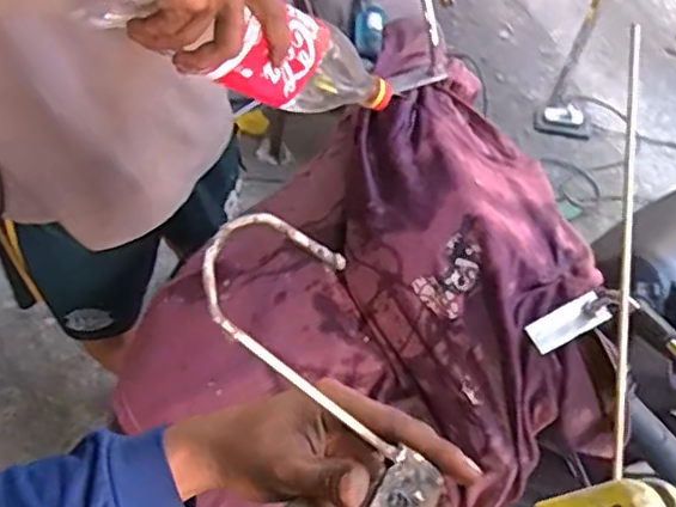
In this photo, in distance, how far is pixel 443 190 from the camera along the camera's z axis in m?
0.670

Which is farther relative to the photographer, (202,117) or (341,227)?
(202,117)

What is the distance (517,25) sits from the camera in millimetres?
2496

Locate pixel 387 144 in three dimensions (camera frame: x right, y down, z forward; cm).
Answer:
(5.0, -11.1, 72.7)

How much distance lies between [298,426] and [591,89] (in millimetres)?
2159

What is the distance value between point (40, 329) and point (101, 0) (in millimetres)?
1408

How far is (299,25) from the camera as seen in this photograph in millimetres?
593

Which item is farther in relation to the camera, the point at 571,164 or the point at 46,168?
the point at 571,164

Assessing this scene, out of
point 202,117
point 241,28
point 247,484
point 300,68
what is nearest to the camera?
point 247,484

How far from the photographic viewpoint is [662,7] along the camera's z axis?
101.84 inches

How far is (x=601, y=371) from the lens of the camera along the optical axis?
61.2 cm

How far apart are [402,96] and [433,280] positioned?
0.207m

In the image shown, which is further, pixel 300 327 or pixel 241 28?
pixel 300 327

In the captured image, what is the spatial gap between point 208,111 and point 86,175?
186 millimetres

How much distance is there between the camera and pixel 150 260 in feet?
3.383

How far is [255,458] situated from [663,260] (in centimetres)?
83.0

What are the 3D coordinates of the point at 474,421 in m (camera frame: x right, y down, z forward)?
(0.124, 0.153, 0.655)

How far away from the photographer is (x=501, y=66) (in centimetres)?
238.6

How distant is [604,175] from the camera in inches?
82.90

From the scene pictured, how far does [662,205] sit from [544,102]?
4.124 ft

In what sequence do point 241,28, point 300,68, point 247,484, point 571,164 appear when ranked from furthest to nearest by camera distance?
point 571,164 → point 300,68 → point 241,28 → point 247,484

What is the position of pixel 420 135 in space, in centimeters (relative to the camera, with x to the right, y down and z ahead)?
(8.3, -11.8, 72.0)

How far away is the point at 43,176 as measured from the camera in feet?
2.799
